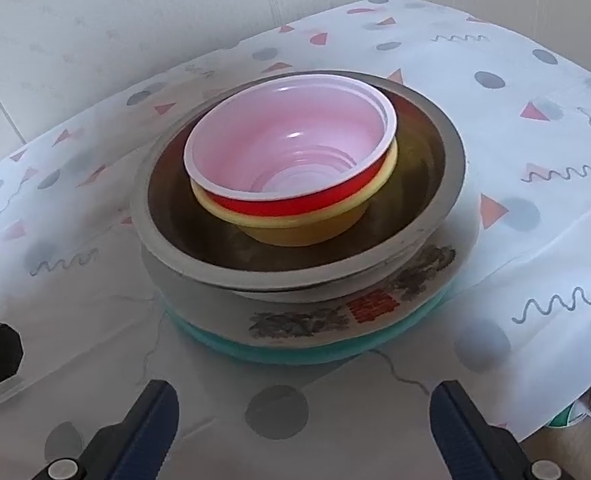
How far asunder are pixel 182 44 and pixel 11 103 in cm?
22.8

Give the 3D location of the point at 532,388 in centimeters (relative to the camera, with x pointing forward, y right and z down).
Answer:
(17.7, 11.8, 7.2)

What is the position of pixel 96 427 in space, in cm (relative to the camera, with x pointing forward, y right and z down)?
(19.2, -10.8, 9.9)

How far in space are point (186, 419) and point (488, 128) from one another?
292 mm

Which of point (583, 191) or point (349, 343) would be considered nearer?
point (349, 343)

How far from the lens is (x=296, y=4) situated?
521mm

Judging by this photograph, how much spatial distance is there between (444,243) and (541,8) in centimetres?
82.0

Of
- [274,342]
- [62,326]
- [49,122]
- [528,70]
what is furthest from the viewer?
[49,122]

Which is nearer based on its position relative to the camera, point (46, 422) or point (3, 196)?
point (46, 422)

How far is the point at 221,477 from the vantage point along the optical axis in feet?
0.561

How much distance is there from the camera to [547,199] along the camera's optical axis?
0.249 m

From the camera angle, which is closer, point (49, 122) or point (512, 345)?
point (512, 345)

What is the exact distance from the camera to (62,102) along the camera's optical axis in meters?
0.444

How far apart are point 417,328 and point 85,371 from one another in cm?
18.9

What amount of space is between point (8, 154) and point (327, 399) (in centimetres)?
48.7

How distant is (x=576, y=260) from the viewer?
0.712 ft

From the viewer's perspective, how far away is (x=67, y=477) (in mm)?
66

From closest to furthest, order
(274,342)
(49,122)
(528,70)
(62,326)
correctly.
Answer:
(274,342), (62,326), (528,70), (49,122)

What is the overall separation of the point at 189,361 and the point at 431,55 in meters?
0.366

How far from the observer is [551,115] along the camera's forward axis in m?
0.302

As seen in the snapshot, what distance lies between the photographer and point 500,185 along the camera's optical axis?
0.263 metres

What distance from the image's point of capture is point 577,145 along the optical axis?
277 mm

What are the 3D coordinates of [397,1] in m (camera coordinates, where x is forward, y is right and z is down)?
(0.535, 0.147, -0.352)
